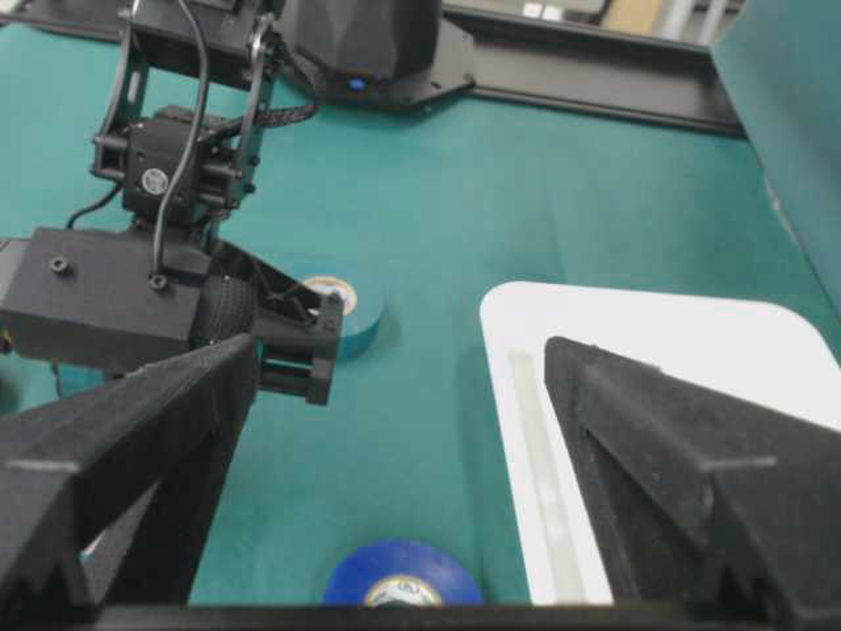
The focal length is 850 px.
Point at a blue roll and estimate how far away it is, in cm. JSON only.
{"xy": [386, 572], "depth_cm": 37.7}
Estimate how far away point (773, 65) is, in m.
0.707
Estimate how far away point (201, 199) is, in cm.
31.2
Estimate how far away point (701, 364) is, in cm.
54.3
